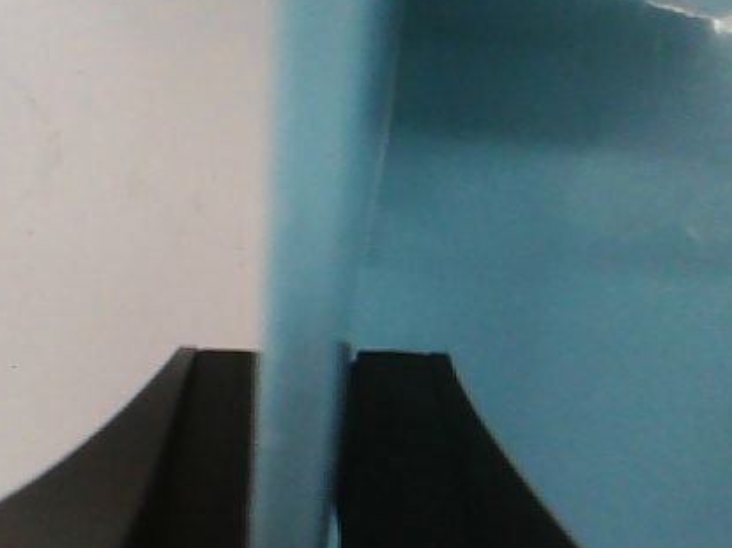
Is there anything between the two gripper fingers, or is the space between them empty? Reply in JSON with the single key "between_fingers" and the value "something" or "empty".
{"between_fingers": "something"}

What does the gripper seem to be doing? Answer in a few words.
Gripping or lining up with a blue edge

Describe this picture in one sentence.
A close-up, slightly blurry view shows two dark gripper fingers on either side of a blue edge, with a plain off-white surface on the left and a blue surface on the right.

Between the point at (x=319, y=154) and the spot at (x=702, y=502), what's the distance? [centimeters] Digits only.
11.6

